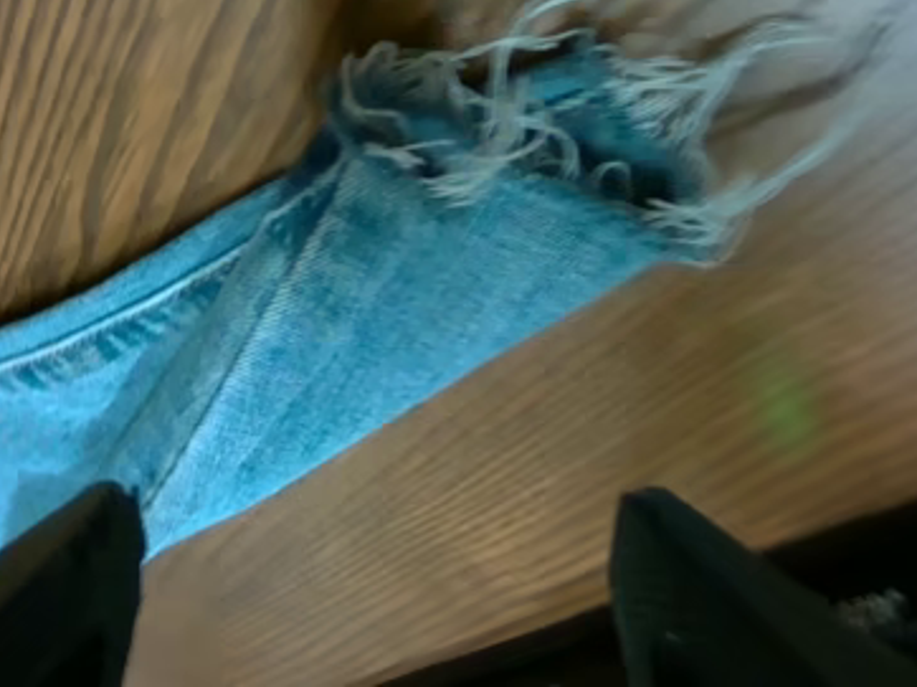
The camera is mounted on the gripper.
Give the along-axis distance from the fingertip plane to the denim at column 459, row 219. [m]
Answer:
around 0.050 metres
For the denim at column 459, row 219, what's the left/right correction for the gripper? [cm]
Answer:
right 1.3 centimetres
